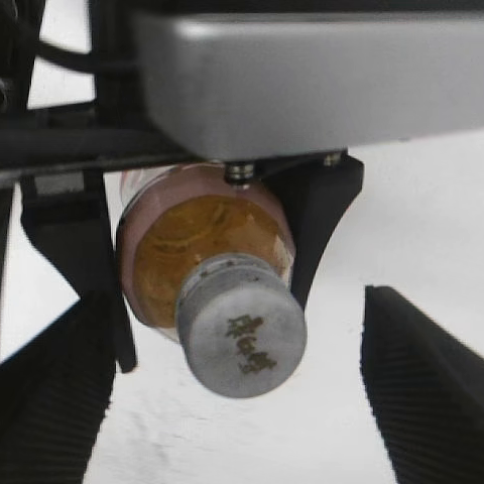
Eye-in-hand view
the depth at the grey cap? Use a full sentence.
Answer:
The depth of the grey cap is 11.2 cm.
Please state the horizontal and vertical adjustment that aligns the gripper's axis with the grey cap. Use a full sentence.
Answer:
The end effector points straight at the grey cap after shifting 0.1 cm left and 0.7 cm up.
